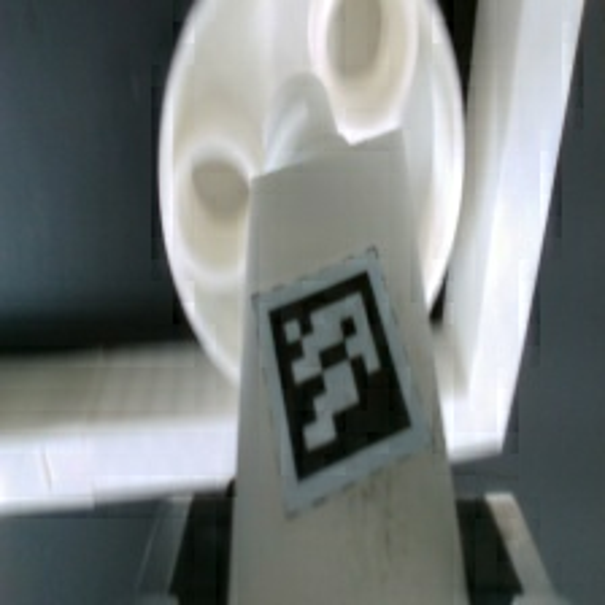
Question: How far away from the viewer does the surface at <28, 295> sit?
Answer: 17.4 cm

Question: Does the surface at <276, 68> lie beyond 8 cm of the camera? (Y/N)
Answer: Y

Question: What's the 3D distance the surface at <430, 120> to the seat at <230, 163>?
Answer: 7.4 cm

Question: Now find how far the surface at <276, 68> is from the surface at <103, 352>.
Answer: 10.2 cm

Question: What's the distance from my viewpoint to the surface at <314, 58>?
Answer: 15.0 cm

